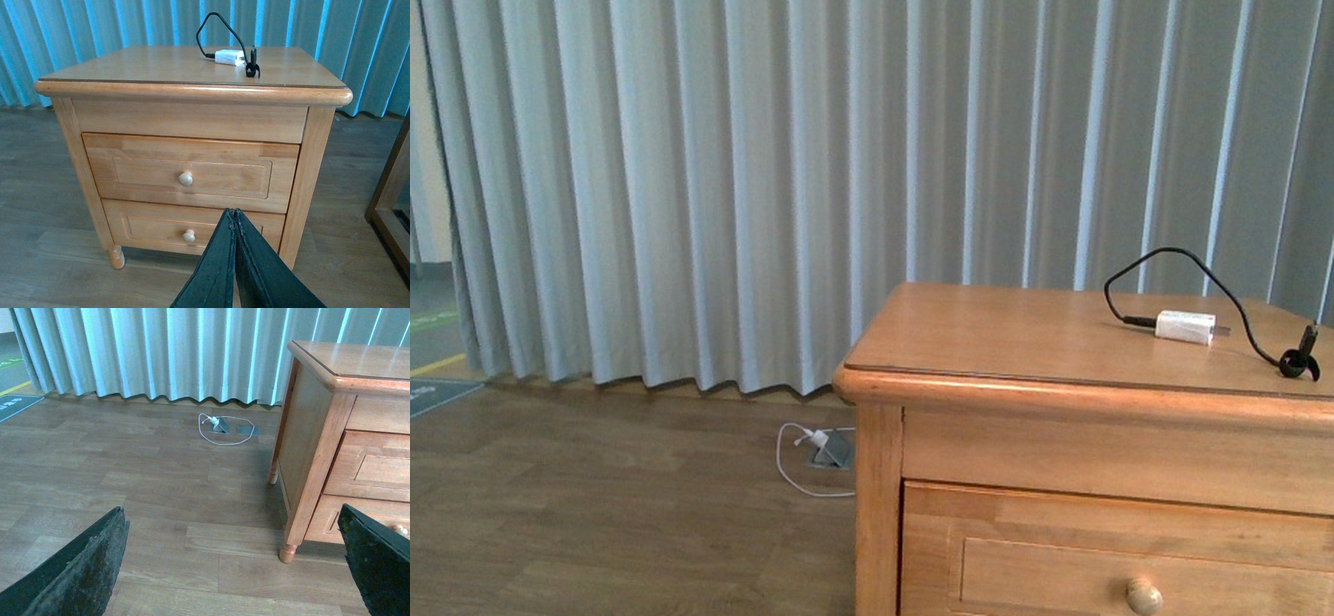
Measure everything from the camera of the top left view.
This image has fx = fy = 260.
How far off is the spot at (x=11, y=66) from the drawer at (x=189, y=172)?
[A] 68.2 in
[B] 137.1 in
A
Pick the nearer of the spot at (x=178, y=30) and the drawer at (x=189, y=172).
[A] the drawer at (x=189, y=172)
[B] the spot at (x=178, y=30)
A
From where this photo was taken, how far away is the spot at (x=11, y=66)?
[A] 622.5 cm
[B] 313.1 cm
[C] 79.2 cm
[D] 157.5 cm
D
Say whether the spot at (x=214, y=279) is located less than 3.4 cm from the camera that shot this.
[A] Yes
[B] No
B
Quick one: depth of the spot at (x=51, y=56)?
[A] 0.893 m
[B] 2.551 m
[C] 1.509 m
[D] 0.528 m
C
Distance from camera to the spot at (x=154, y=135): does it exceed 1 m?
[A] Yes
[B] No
B
